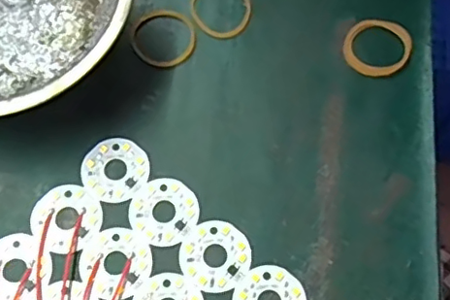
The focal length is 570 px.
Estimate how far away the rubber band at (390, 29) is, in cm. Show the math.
Edge pixels: (342, 47), (413, 47)
Physical span ~ 3.7 cm
Span in pixels = 413 - 342 = 71 px
Distance = focal length * physical span / span in pixels = 570 * 3.7 / 71 = 29.7 cm
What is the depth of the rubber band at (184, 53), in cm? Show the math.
Edge pixels: (129, 38), (196, 38)
Physical span ~ 3.4 cm
Span in pixels = 196 - 129 = 67 px
Distance = focal length * physical span / span in pixels = 570 * 3.4 / 67 = 28.9 cm
